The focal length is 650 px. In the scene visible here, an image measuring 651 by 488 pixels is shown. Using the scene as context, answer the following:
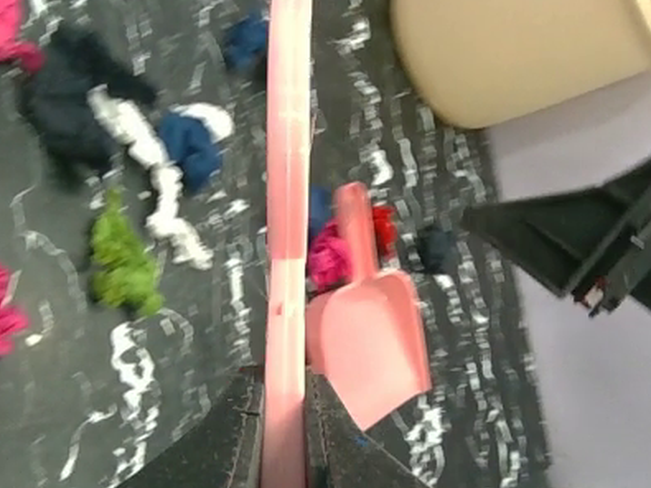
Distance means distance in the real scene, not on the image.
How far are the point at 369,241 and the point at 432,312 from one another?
0.513 feet

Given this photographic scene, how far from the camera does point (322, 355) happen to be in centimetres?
49.7

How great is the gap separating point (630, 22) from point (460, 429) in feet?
1.35

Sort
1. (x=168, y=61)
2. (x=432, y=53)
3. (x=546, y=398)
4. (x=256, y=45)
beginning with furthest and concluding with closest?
(x=546, y=398) → (x=432, y=53) → (x=256, y=45) → (x=168, y=61)

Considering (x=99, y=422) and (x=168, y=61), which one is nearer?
(x=99, y=422)

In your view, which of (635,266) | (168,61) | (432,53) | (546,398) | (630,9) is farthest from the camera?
(546,398)

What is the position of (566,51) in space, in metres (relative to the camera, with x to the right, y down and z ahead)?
(0.233, -0.184, 0.656)

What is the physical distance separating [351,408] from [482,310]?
26.9cm

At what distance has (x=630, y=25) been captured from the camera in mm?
614

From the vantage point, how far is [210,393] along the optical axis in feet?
1.41

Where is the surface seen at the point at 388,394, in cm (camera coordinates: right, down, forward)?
(5.6, 13.5, 57.2)

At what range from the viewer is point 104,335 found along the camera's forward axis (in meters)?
0.38

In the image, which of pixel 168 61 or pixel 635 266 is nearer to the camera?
pixel 635 266

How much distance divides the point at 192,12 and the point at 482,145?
0.45m

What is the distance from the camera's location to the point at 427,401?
62.0 cm

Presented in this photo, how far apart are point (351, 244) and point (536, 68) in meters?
0.30

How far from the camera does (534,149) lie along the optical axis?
847 millimetres

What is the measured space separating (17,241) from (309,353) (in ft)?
0.76

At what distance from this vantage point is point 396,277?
58.0 centimetres

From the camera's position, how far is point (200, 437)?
0.10 m

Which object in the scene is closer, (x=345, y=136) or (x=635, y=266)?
(x=635, y=266)

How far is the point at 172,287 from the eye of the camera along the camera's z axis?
1.411 feet

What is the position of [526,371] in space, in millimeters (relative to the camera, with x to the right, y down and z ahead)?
(246, 157, 790)
